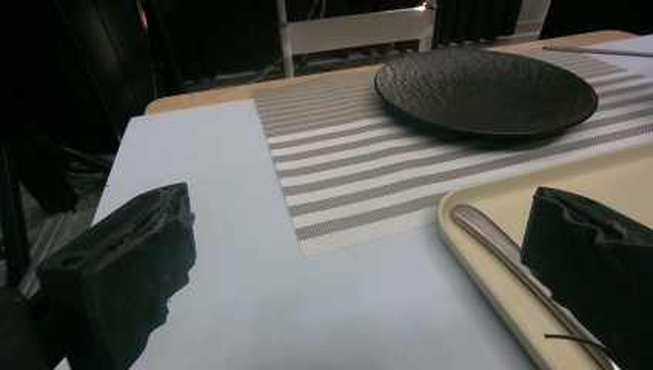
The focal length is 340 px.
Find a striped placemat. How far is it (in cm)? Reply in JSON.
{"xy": [368, 171], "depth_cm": 27.0}
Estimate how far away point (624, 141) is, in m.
0.289
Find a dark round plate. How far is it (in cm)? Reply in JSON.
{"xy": [470, 90], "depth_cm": 36.1}
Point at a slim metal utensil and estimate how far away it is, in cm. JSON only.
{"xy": [472, 219], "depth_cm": 21.5}
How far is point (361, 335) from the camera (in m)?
0.167
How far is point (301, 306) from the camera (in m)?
0.181
